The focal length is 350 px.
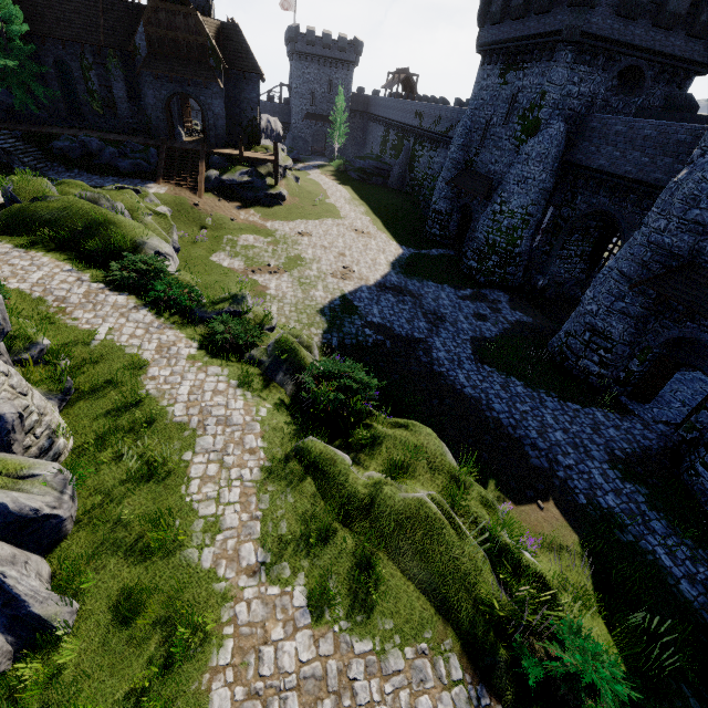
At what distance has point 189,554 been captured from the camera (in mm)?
6754

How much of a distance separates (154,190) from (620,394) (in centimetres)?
3227

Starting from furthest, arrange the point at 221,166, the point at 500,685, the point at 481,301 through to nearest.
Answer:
the point at 221,166, the point at 481,301, the point at 500,685

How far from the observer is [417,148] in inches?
1790

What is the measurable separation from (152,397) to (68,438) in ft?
6.96

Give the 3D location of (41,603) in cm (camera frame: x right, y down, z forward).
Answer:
(-476, 380, 539)

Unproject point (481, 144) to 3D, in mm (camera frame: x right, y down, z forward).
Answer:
(9774, -16035, 27078)

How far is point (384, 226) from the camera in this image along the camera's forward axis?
1335 inches

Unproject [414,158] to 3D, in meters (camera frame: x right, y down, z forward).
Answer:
(7.92, -25.65, 46.50)

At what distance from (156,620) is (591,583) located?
1068 cm

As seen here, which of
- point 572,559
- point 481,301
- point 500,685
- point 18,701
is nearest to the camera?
point 18,701

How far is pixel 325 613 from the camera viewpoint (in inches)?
250

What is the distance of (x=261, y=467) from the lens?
8.51 m

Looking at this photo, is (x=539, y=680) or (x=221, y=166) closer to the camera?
(x=539, y=680)

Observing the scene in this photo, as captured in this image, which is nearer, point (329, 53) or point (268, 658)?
point (268, 658)

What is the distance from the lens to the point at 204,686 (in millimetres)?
5355

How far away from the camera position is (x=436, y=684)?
5.87 metres

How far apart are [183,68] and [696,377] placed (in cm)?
4135

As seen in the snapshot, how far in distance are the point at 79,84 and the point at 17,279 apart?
96.4 feet

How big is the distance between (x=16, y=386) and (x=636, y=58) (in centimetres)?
3215

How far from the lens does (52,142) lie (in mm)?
27172

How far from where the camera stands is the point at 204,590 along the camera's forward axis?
20.8 feet

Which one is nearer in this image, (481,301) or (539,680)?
(539,680)
